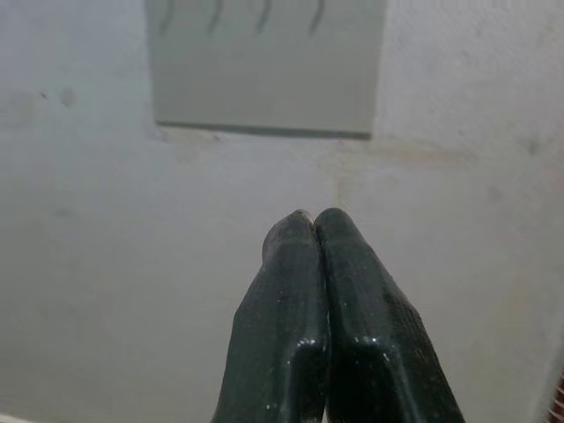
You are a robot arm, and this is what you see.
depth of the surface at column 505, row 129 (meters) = 0.385
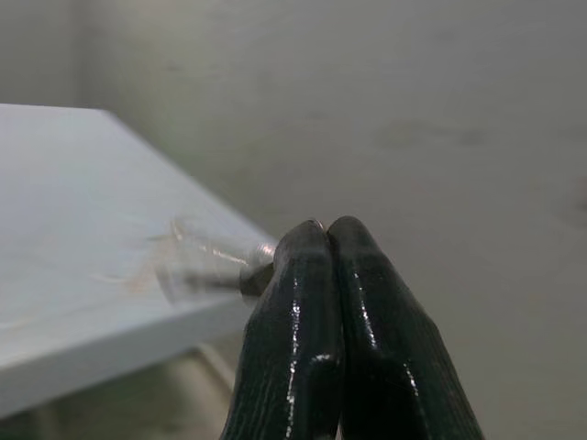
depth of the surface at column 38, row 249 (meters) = 0.320
